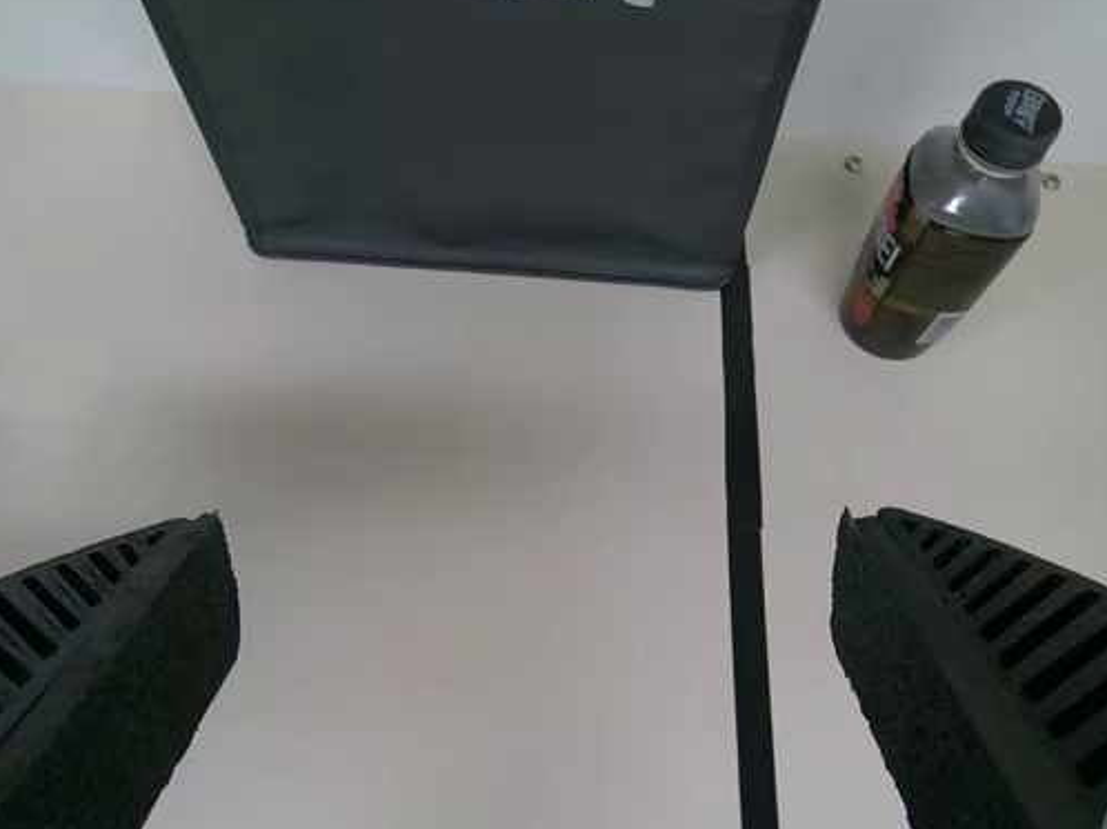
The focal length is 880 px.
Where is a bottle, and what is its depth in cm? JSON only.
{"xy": [959, 214], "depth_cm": 42.6}
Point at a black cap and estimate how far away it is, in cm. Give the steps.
Location: (1012, 121)
Opposite edges: (987, 162), (1037, 87)
Apparent size = sqrt((1037 - 987)^2 + (162 - 87)^2) = 90 px
Real size: about 3.9 cm
Distance from the camera = focal length * real size / apparent size = 880 * 3.9 / 90 = 38.1 cm
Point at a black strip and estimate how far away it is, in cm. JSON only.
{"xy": [736, 305], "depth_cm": 54.0}
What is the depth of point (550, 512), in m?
0.470
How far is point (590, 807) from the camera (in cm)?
40.7
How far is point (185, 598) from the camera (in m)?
0.100
